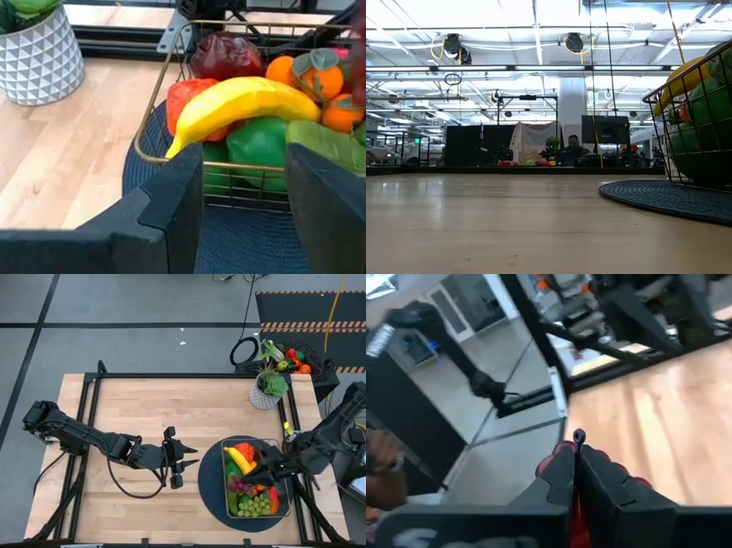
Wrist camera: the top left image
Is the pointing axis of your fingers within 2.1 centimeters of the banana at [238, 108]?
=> no
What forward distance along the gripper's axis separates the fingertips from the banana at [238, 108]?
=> about 17.6 centimeters
